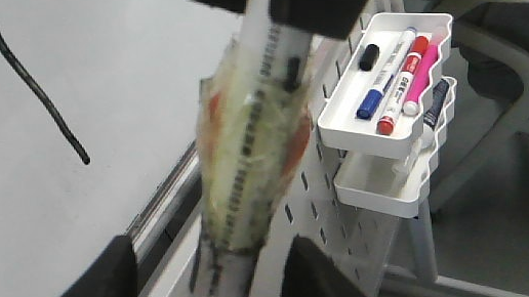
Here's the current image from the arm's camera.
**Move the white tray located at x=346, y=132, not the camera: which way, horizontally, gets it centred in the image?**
Left

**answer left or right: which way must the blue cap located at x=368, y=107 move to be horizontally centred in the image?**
Left

